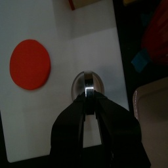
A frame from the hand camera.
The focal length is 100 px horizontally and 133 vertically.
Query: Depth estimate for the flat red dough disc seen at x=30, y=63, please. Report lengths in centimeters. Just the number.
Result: 20.8
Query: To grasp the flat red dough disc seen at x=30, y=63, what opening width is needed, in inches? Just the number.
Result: 3.4
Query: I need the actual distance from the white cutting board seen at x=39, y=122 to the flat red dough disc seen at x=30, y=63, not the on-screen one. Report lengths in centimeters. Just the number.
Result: 9.2
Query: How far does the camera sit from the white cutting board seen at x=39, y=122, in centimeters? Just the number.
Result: 21.3
